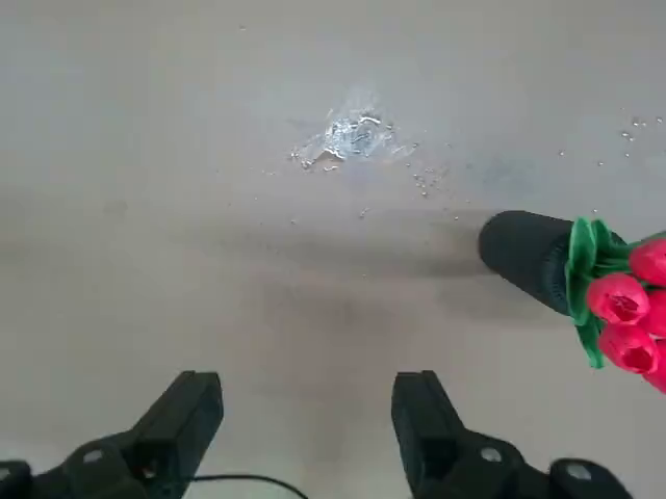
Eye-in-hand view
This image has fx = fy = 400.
* **distance from camera to the spot at 482,222:** 0.577 m
* **est. distance the spot at 224,453 to the spot at 9,238:** 0.460 m
* **the spot at 239,247 depth (from camera):** 0.585 m
* **d(the spot at 332,438, the spot at 495,321):** 0.315 m
* **measured depth of the spot at 495,321:** 0.605 m
* **camera depth of the spot at 9,238:** 0.583 m
